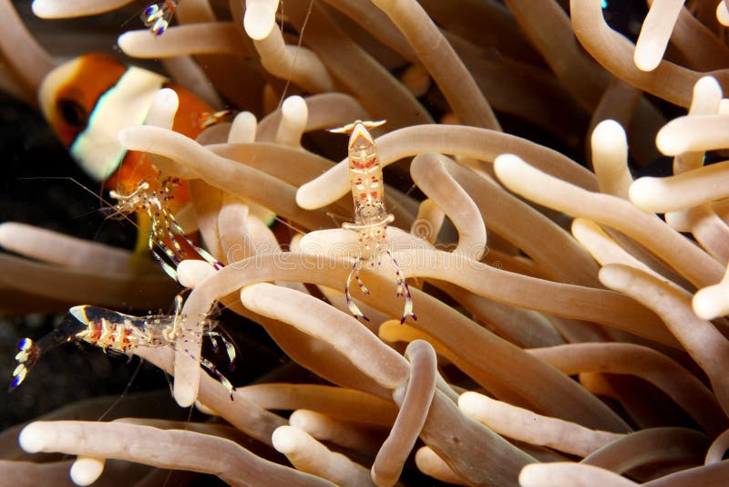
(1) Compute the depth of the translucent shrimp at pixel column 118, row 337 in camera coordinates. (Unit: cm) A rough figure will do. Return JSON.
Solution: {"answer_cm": 10}
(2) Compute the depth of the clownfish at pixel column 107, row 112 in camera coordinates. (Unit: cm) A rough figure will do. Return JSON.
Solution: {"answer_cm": 12}
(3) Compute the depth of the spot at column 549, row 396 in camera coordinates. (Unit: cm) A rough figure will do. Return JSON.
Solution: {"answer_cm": 9}
